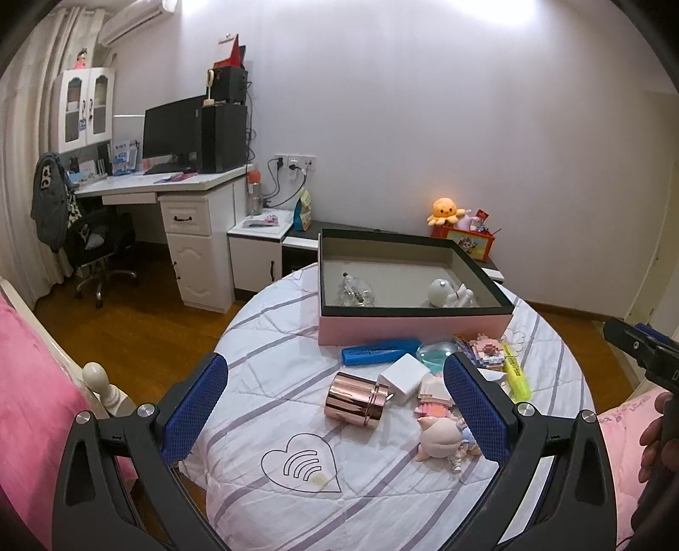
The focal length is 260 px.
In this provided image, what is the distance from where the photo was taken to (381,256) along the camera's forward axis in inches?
19.86

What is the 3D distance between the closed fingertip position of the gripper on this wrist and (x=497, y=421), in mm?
87

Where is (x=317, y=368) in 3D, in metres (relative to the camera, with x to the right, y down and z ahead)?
(-0.017, 0.099, 0.275)

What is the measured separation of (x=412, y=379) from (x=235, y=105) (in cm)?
139.6

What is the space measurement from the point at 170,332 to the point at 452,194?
173.1 cm

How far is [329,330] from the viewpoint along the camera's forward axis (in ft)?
0.98

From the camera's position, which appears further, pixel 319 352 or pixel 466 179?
pixel 466 179

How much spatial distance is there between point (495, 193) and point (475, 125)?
421mm

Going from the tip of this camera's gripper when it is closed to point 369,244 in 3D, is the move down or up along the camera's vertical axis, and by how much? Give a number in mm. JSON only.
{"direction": "up", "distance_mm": 100}

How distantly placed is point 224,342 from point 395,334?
0.689 ft

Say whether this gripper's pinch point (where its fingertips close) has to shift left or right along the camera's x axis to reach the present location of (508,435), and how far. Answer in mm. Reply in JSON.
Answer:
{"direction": "right", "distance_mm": 52}

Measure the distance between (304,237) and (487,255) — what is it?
3.303ft

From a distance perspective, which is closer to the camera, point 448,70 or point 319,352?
point 319,352

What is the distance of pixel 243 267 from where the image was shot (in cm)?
133.8

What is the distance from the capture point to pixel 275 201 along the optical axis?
1.50m

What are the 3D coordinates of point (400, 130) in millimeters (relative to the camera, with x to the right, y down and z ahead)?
(362, -800, 1214)

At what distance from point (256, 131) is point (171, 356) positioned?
1299 mm

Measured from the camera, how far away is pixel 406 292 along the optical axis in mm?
416

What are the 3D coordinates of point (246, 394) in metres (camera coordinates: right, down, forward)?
(-0.087, 0.117, 0.235)

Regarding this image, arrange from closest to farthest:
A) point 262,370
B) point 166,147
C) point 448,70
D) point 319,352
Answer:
point 262,370, point 319,352, point 448,70, point 166,147

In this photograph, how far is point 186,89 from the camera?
46.08 inches

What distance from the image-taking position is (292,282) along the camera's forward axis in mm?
420

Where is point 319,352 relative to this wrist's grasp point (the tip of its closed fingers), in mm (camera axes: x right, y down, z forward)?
(-16, 51, 165)

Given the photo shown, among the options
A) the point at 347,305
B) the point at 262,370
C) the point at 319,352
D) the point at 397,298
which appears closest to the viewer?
the point at 262,370

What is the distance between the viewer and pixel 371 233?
1.590 ft

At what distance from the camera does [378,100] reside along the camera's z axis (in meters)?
1.14

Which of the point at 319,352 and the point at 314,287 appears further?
the point at 314,287
